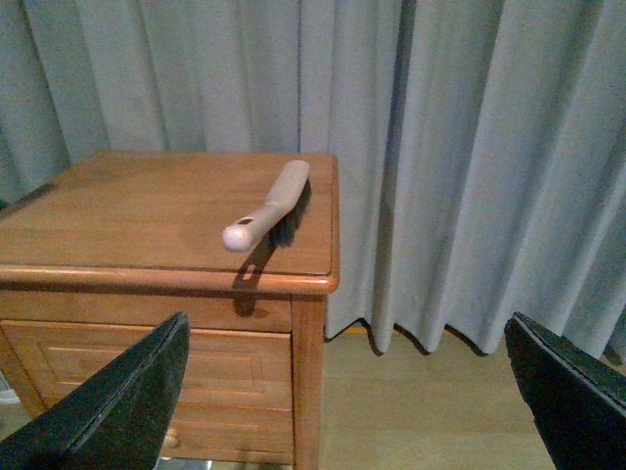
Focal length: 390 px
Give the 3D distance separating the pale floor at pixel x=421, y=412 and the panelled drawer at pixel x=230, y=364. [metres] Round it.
Straight line: 0.57 m.
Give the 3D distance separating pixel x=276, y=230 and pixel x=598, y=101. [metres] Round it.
Straight line: 0.61 m.
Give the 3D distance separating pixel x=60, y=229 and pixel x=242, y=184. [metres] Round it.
Straight line: 0.27 m.
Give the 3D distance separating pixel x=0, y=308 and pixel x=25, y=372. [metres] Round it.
Straight line: 0.12 m.
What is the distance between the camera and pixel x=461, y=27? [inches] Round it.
Depth: 25 in.
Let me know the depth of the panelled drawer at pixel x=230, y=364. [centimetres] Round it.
It's roughly 51 cm from the lens.
